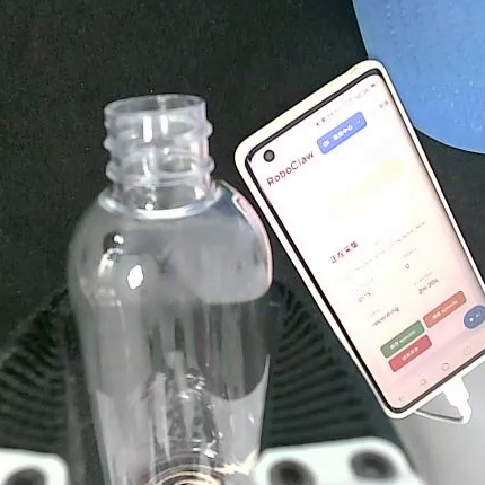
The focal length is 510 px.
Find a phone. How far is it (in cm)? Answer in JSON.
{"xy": [371, 238], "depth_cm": 23.3}
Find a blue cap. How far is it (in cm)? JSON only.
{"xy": [461, 45], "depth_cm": 20.8}
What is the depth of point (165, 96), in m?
0.206
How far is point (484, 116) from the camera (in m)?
0.219
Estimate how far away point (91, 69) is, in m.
0.199
